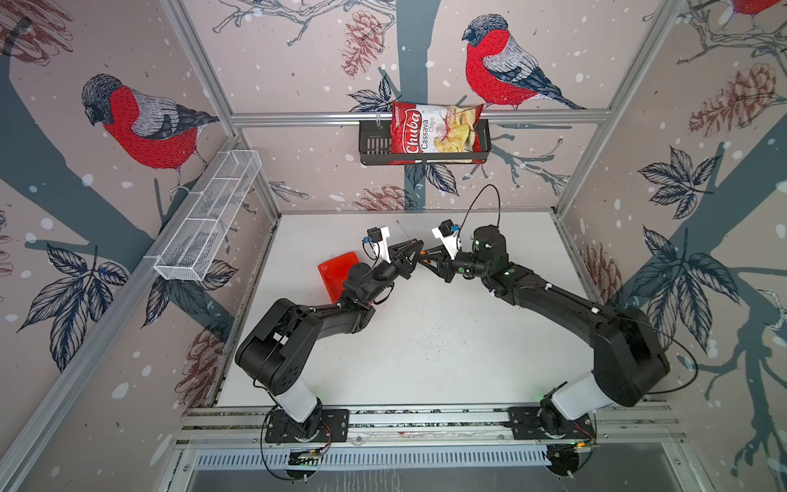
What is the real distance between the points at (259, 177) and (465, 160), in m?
0.75
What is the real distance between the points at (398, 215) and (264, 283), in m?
0.58
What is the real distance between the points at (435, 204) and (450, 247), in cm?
55.5
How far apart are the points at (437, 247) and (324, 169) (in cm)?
58.6
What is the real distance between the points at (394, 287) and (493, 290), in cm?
25.3
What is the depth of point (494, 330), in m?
0.91
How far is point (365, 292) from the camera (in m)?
0.68
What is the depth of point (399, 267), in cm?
72.1
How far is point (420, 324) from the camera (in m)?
0.93
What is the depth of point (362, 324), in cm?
69.3
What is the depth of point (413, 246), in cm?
76.4
